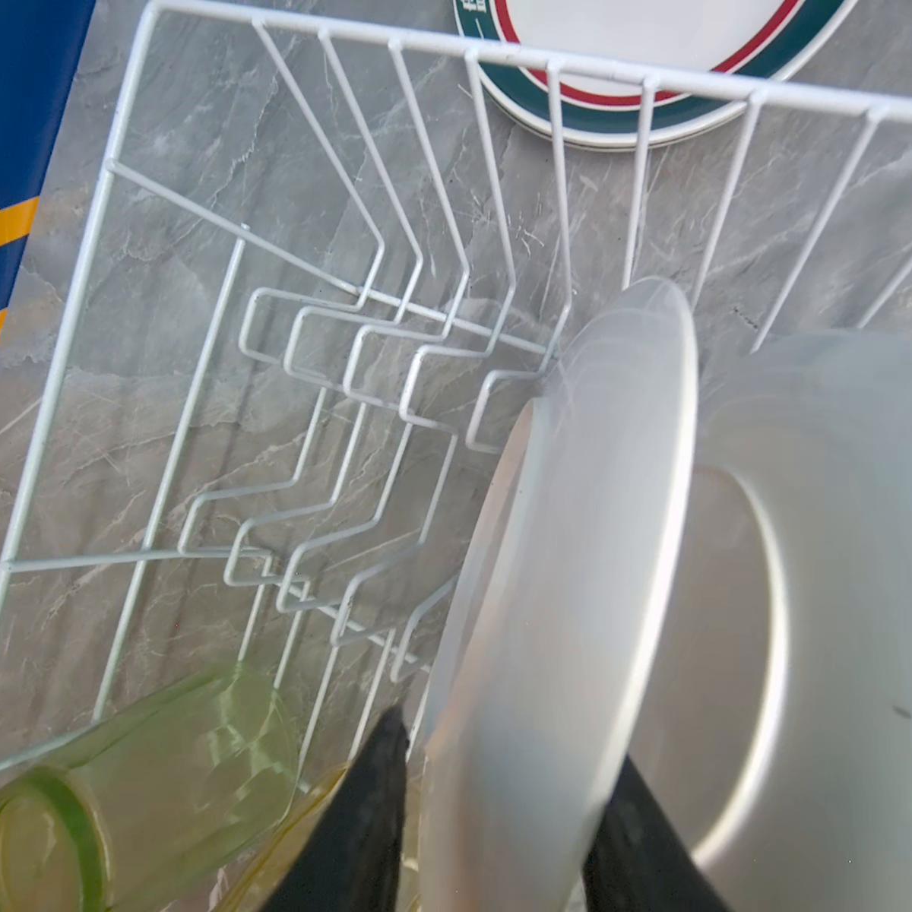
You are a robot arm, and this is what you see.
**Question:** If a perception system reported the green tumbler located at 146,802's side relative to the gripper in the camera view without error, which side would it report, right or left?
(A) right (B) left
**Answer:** B

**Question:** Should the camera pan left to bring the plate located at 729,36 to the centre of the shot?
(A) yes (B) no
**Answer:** B

